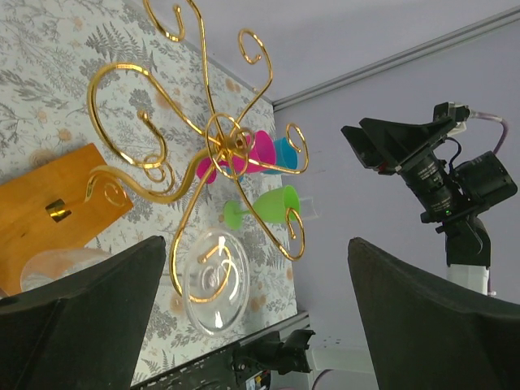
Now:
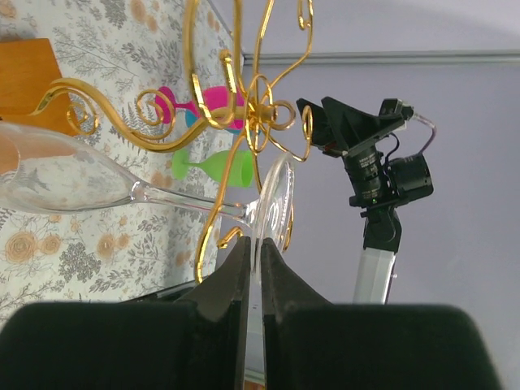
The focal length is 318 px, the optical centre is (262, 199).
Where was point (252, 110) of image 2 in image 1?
[219, 145]
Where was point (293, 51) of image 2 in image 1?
[315, 84]
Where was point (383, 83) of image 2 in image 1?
[412, 80]
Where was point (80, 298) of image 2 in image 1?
[164, 354]
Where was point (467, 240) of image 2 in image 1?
out of view
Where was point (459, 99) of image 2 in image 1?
[502, 65]
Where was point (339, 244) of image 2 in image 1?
[417, 254]
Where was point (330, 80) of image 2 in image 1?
[357, 96]
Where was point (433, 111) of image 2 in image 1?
[476, 88]
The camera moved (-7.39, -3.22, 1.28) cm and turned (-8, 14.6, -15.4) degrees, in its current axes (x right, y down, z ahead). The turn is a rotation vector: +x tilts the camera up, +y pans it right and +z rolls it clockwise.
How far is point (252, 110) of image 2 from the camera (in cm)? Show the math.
Match in image 1: (219, 145)
Lens distortion: small
Corrected for the turn = (219, 145) rotated by (8, -14.6, 15.4) degrees = (154, 71)
Shift in x = 154 - 252 = -98 px
Pixels from centre = 154 - 262 = -108 px
Depth = (focal length * move right - pixels from centre * move ahead) / shift = (318 * (-7.39) - (-108) * 1.28) / (-98) = (-2350.02 - (-138.24)) / (-98) = -2211.78 / (-98) = 22.6 cm
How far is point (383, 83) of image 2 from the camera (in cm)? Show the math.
Match in image 1: (412, 80)
Lens distortion: small
Corrected for the turn = (412, 80) rotated by (8, -14.6, 15.4) degrees = (358, 74)
Shift in x = 358 - 383 = -25 px
Pixels from centre = 358 - 262 = 96 px
Depth = (focal length * move right - pixels from centre * move ahead) / shift = (318 * (-7.39) - 96 * 1.28) / (-25) = (-2350.02 - 122.88) / (-25) = -2472.9 / (-25) = 98.9 cm
